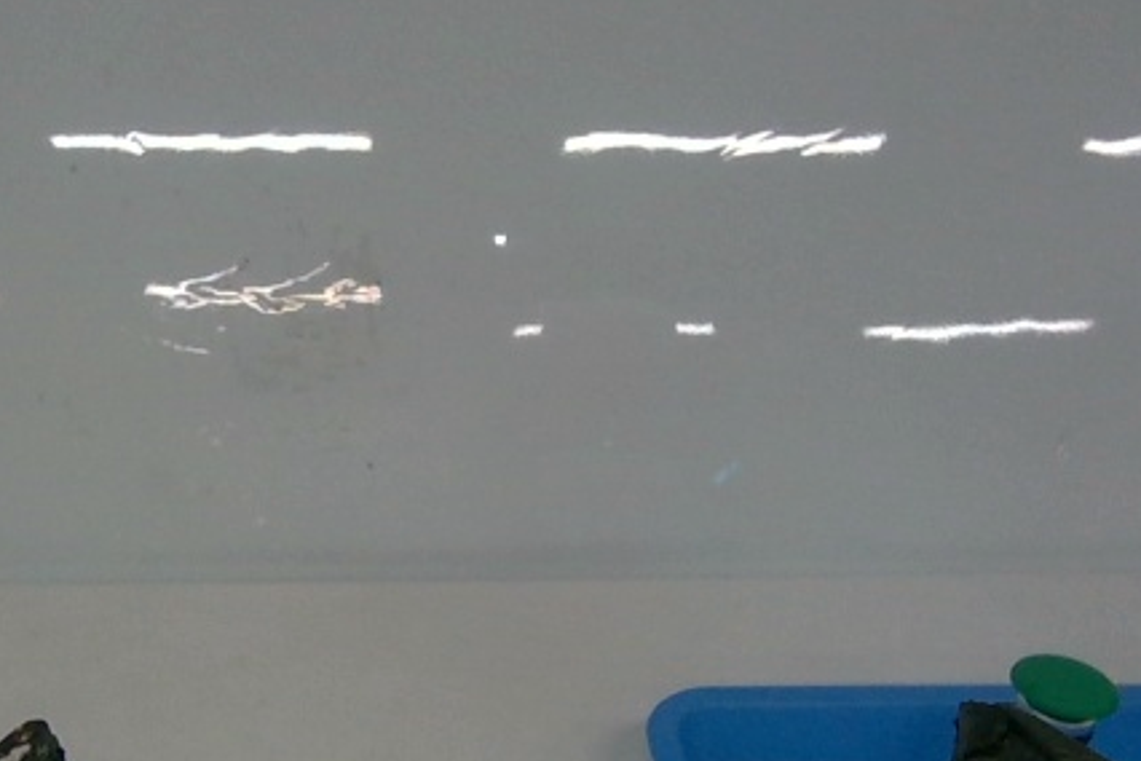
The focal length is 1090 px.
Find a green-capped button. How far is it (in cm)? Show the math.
Pixel: (1061, 687)
Edges: (1016, 688), (1115, 688)
Size in the image = 1115 - 1016 = 99 px
Actual size ≈ 3.8 cm
Depth = focal length · actual size / size in the image = 1090 · 3.8 / 99 = 41.8 cm
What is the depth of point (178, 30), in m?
0.58
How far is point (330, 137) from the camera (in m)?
0.60
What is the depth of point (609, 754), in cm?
50.1
